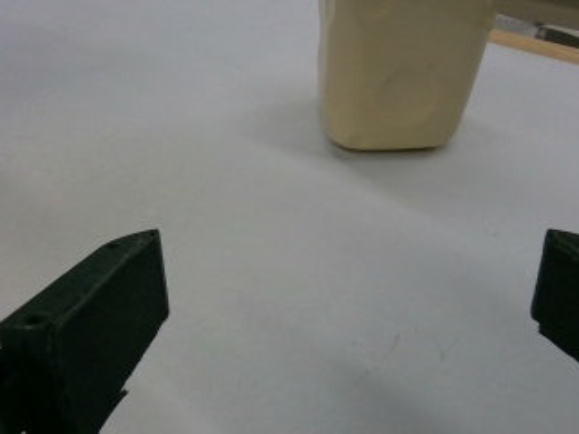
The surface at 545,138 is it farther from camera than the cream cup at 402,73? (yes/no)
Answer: Yes.
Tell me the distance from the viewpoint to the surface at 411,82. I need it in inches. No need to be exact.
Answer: Around 8 in.
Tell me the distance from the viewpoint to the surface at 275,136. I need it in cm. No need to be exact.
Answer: Around 25 cm.
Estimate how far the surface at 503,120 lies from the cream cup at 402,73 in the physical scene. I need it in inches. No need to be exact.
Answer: Around 4 in.
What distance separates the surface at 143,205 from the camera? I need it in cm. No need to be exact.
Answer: Around 21 cm.
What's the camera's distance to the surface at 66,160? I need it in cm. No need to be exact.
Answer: Around 24 cm.
